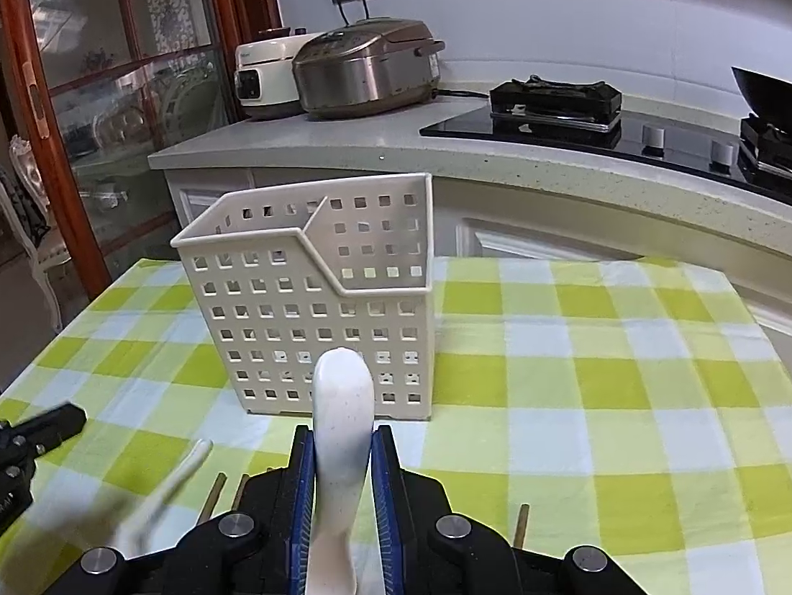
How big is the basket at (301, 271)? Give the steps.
Physical span ≈ 16.0 cm
Edge pixels: (301, 183), (304, 413)
Span in pixels = √((304 - 301)² + (413 - 183)²) = 230 px
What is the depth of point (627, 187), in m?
0.40
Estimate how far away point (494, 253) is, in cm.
59.8
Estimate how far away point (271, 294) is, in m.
0.26
